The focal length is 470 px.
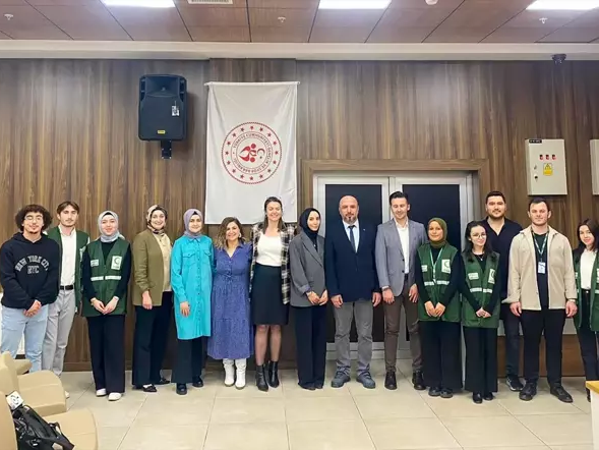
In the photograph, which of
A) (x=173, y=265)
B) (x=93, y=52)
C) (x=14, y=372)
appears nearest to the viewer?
(x=14, y=372)

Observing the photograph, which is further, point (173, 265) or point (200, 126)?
point (200, 126)

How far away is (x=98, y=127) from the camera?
16.4ft

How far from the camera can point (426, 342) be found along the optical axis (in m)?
3.99

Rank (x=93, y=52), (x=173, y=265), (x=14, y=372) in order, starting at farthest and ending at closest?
(x=93, y=52) > (x=173, y=265) > (x=14, y=372)

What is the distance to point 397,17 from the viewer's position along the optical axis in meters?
4.30

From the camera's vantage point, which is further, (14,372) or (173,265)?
(173,265)

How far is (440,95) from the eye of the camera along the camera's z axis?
512 centimetres

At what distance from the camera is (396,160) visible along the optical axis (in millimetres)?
5029

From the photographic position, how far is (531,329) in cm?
387

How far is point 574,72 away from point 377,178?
8.07ft

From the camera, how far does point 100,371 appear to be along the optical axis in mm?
4037

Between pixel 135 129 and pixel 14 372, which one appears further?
pixel 135 129

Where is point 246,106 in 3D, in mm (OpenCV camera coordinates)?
(-549, -1231, 4947)

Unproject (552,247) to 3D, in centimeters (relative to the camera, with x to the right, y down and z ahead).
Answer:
(208, 19, 385)

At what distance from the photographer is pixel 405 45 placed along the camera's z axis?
4.94 meters

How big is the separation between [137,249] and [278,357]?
156 centimetres

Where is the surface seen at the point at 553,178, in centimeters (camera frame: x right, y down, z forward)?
(273, -50, 505)

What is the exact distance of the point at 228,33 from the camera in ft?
15.1

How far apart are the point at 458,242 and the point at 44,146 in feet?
14.8

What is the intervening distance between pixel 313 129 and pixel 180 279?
6.89ft

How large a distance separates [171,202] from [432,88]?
3041mm

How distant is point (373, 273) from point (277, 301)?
890 mm
